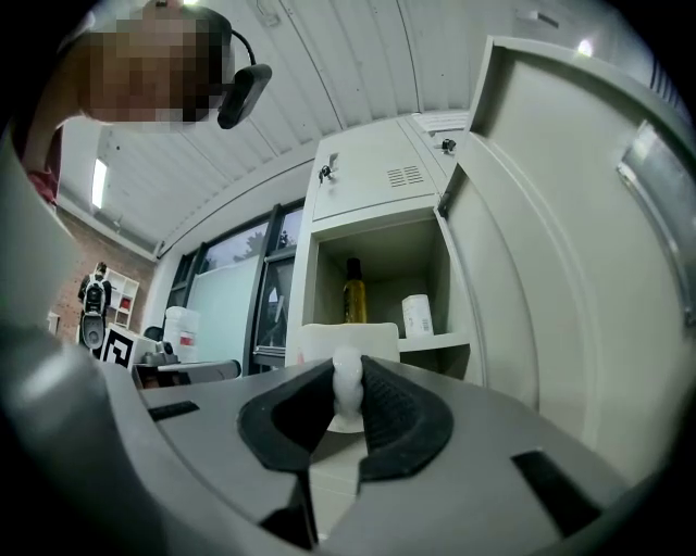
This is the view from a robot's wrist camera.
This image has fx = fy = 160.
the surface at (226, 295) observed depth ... 1.56 m
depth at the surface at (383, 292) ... 0.62 m
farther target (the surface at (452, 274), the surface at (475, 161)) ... the surface at (452, 274)
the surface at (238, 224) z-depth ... 1.98 m
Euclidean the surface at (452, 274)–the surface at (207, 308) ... 2.40 m
